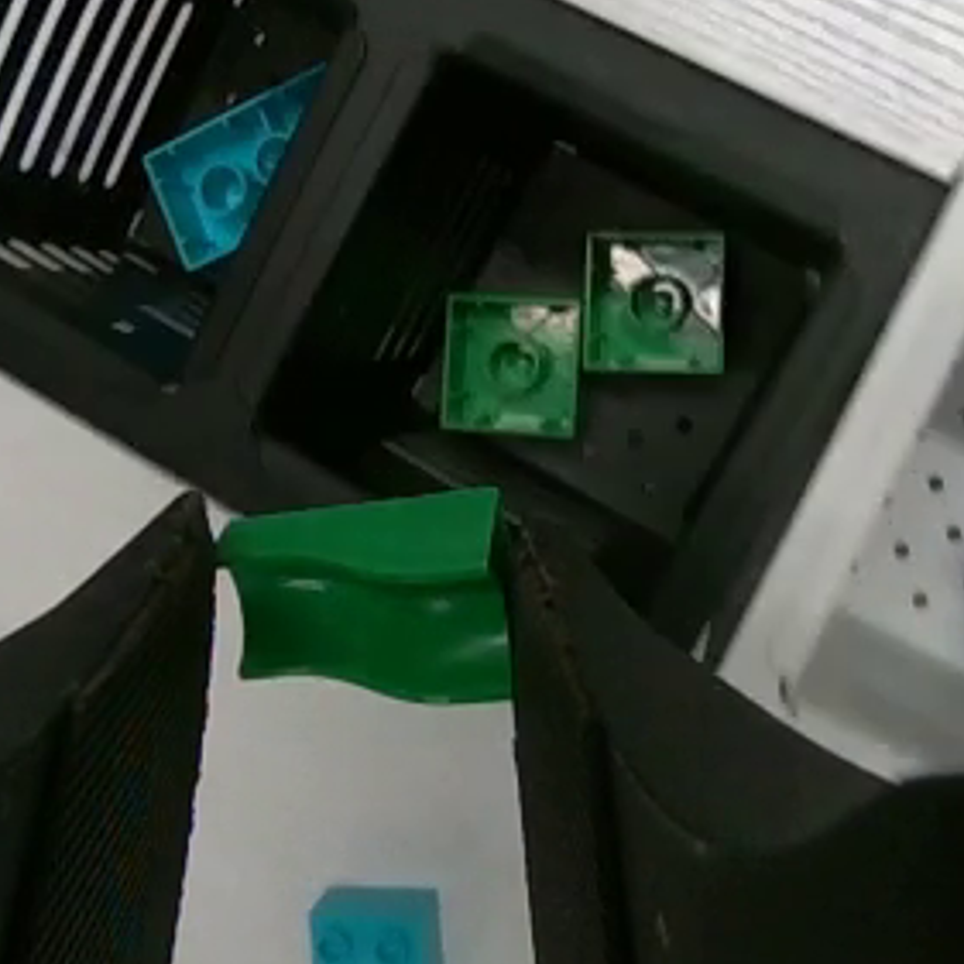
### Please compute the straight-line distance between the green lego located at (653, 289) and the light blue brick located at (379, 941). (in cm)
Approximately 18.8 cm.

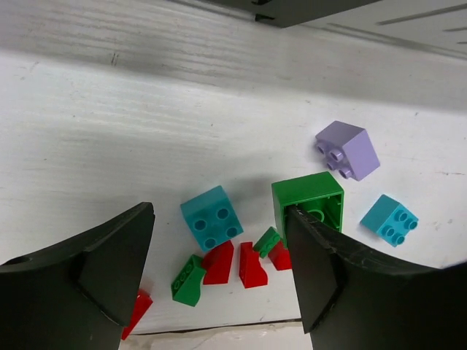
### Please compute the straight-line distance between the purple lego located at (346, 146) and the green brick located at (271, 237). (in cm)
Approximately 8.6 cm.

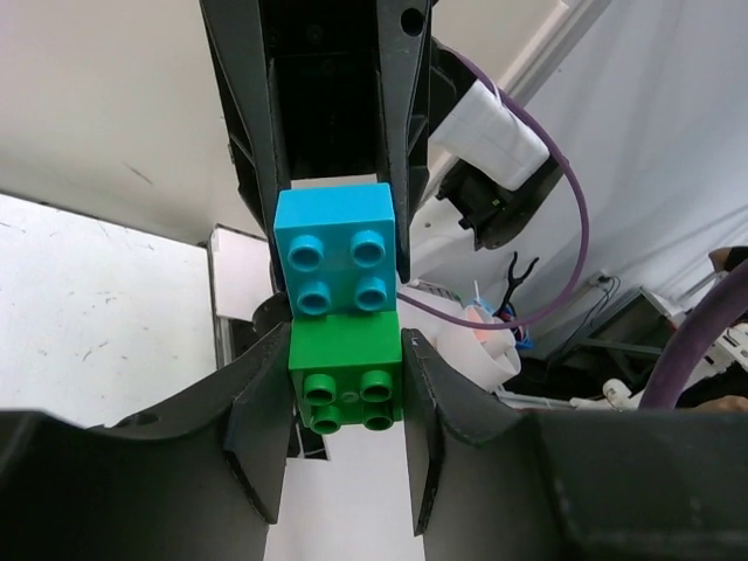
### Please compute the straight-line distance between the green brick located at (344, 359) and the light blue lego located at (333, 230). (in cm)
Approximately 3.5 cm.

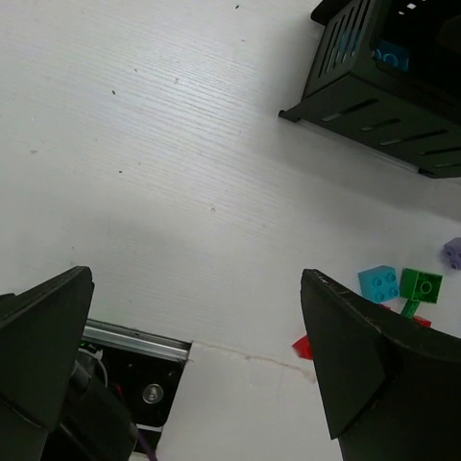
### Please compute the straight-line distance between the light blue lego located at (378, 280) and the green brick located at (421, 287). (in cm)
Approximately 5.1 cm.

